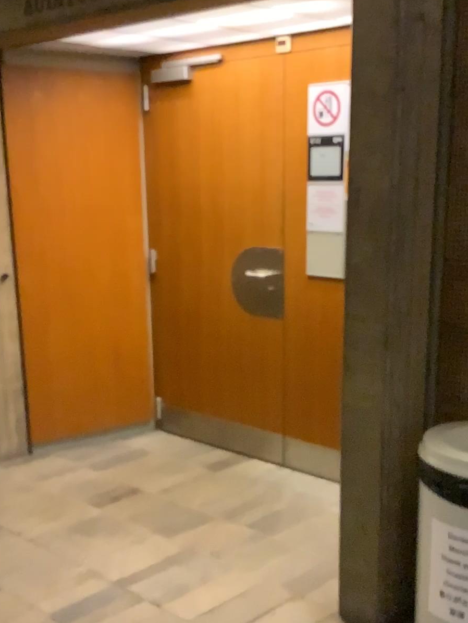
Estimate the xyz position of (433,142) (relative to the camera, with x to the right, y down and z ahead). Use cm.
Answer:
(62, -53, 267)

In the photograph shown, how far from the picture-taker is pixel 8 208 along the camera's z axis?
437cm

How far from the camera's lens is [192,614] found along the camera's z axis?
112 inches

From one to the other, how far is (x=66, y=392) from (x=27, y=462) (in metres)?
0.46

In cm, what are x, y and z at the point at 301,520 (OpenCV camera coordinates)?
(30, 92, 366)

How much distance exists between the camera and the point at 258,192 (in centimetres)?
424

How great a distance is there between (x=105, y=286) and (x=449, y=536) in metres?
2.83

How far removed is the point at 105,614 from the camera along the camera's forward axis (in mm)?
2846

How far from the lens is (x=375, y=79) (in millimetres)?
2504

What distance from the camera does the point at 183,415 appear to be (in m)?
4.84

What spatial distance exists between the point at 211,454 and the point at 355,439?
1914mm

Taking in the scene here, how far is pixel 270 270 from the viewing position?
4.25 metres

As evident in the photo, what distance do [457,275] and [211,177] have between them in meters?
1.99

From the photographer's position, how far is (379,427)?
2685mm

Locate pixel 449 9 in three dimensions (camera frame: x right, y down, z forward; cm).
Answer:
(66, -92, 265)

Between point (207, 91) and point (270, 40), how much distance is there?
500 millimetres

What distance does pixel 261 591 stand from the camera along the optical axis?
119 inches

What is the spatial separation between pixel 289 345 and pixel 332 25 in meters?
1.49
